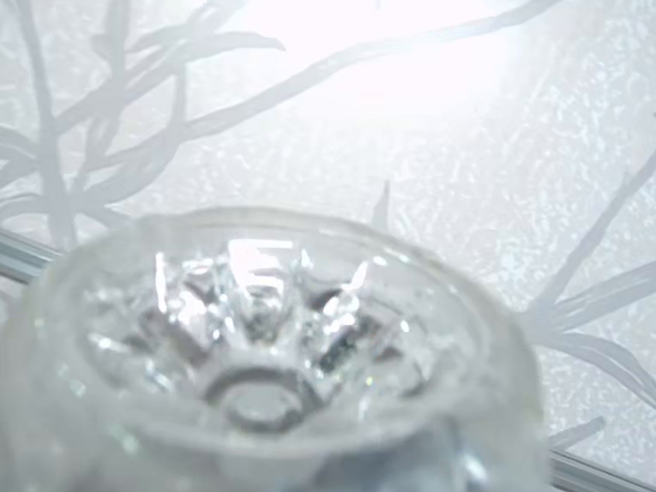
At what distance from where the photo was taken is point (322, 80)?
0.587m

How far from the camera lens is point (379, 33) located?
0.585 metres

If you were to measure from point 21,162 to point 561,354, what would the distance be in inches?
25.19

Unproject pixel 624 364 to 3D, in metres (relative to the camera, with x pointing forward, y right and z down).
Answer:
(0.753, 0.353, 0.130)

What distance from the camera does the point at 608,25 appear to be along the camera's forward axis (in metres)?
0.630

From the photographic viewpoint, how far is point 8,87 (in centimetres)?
52.3

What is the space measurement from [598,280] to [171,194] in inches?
19.66

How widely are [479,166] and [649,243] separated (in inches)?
9.06

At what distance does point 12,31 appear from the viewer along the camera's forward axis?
51.1cm

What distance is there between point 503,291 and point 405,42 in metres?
0.291

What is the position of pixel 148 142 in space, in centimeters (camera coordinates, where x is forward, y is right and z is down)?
(56.7, -18.5, -9.9)

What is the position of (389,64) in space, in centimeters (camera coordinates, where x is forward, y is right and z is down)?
(59.7, 6.2, -17.8)

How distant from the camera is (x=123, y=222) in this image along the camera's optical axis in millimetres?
584

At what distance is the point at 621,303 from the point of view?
2.391 feet

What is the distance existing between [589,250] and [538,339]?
4.44 inches

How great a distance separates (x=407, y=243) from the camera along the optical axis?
0.654 meters

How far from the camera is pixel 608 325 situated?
2.407ft
